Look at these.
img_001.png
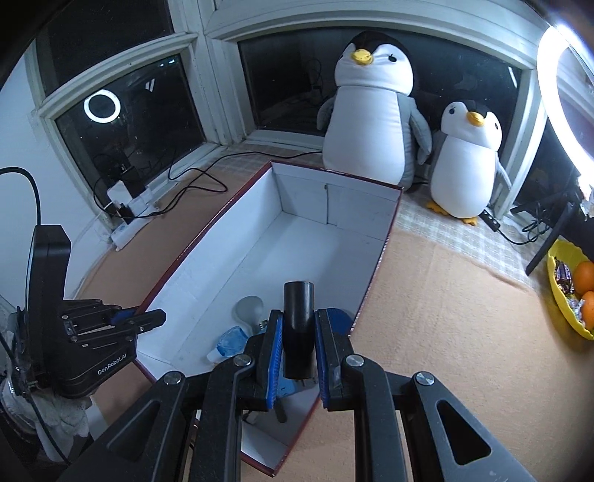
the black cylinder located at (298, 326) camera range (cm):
11.0
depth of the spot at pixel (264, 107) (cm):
56.6
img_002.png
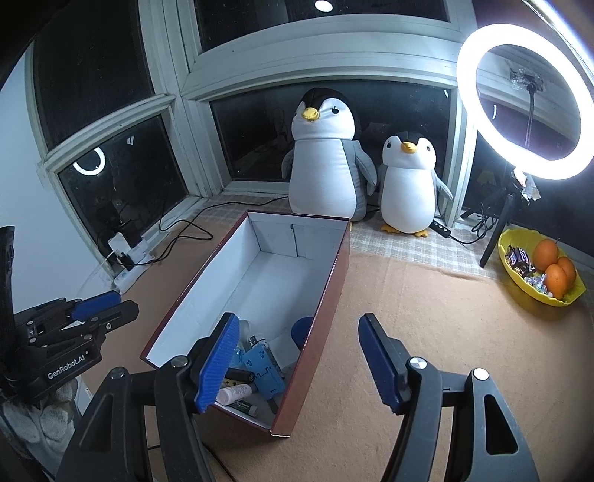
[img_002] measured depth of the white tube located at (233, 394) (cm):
21.6
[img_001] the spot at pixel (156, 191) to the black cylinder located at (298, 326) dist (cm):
55.1
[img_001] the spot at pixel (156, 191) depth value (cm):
47.9
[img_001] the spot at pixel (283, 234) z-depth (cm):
35.4
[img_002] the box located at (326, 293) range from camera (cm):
25.9
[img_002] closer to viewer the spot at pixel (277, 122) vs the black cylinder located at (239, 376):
black cylinder located at (239, 376)
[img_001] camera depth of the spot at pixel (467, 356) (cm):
20.7
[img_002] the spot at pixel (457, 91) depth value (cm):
26.4
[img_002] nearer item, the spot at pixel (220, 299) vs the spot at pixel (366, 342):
spot at pixel (366, 342)
